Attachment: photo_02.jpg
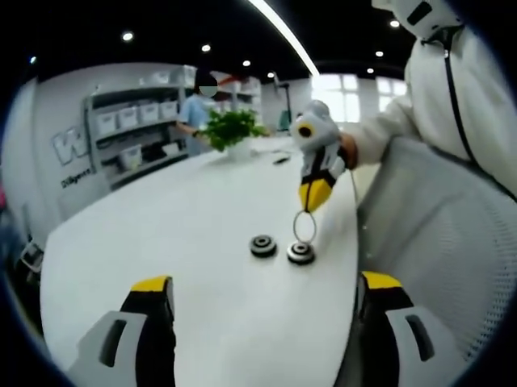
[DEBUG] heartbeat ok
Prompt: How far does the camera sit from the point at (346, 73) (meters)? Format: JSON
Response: {"result_m": 3.51}

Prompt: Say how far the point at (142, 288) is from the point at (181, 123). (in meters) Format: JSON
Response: {"result_m": 1.79}

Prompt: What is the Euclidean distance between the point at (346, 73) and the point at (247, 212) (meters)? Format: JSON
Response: {"result_m": 5.34}

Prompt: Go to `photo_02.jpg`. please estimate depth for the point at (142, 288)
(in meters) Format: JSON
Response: {"result_m": 0.07}

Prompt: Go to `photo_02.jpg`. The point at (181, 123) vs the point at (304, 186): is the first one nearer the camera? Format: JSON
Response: {"result": false}

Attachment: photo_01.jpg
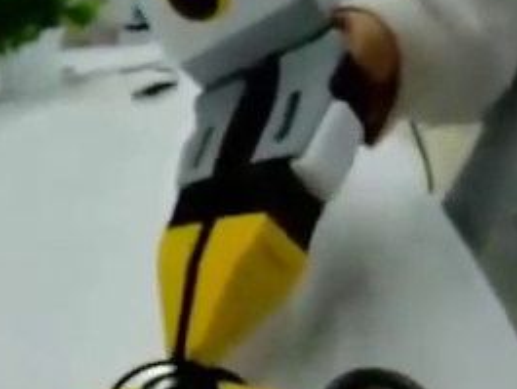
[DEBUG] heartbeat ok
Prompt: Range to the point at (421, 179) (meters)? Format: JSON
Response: {"result_m": 0.35}

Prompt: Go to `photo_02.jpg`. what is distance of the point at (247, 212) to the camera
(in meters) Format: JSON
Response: {"result_m": 0.41}

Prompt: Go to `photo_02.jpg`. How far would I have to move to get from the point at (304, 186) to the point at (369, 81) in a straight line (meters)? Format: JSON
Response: {"result_m": 5.37}

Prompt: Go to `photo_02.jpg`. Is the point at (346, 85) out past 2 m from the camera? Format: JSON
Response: {"result": true}

